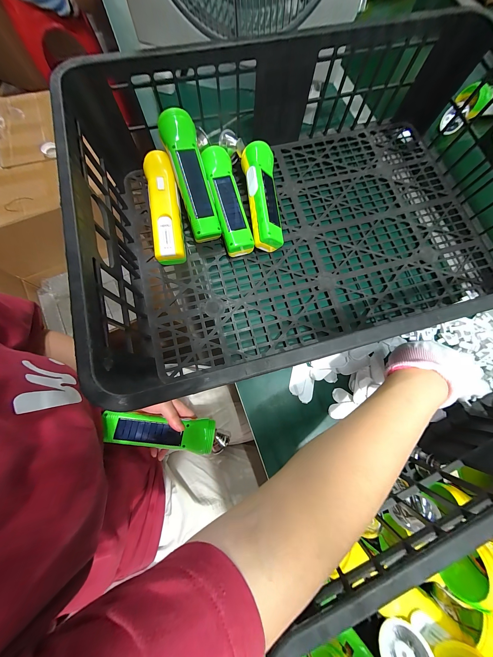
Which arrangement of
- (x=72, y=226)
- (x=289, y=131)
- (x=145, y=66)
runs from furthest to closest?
(x=289, y=131) → (x=145, y=66) → (x=72, y=226)

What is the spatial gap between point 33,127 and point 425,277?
1.350 metres

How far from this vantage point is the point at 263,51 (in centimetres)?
27.8

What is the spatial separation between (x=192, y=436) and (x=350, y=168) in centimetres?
53.9

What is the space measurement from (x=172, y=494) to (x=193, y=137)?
0.560 meters

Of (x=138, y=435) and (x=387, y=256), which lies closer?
(x=138, y=435)

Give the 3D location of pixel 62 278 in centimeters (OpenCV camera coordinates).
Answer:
(-62.5, -16.9, 71.2)

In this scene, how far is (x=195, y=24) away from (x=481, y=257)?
0.622 m

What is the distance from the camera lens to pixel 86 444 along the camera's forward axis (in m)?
0.224

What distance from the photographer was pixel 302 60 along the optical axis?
28.8cm

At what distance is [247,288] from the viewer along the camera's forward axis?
0.333 metres

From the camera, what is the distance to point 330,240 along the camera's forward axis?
0.356 metres

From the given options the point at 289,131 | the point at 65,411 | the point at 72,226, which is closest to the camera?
the point at 72,226

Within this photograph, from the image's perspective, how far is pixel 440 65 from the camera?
33.7 centimetres

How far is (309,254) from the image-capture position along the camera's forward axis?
35.0 cm

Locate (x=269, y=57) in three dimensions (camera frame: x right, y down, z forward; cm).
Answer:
(3.1, -36.7, 28.4)

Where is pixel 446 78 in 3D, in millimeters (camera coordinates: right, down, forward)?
(330, -412, 347)

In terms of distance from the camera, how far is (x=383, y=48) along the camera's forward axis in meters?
0.307

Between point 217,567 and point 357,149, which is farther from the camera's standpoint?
point 357,149

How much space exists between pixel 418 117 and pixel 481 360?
1.480 feet

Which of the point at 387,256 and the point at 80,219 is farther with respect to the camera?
the point at 387,256

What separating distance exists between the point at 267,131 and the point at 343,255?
0.282 m

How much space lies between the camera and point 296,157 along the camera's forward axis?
0.388 m
